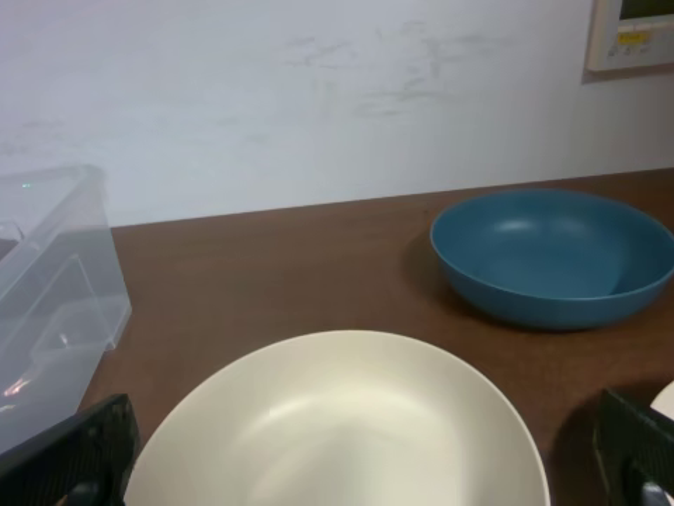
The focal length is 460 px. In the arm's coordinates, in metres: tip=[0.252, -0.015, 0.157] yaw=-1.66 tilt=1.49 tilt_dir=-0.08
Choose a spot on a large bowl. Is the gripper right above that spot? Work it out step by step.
Large bowl: pixel (348, 419)
Going straight down, the gripper lands: below the picture
Offset right in the picture ≈ -0.021 m
Offset up in the picture ≈ 0.140 m
Picture right, in the arm's axes = (cos(yaw), sin(yaw)) = (cos(-1.66), sin(-1.66)) = (-0.089, -0.996)
Picture up, in the arm's axes = (-sin(yaw), cos(yaw)) = (0.996, -0.089)
Move = offset right × picture right + offset up × picture up = -0.021 × (-0.089, -0.996) + 0.140 × (0.996, -0.089) = (0.141, 0.008) m
Target = tip + move = (0.252, -0.015) + (0.141, 0.008) = (0.393, -0.007) m
Distance to move = √(0.141² + 0.008²) = 0.141 m
Lined up (within 0.02 m)? 0.141 ≥ 0.02, so no
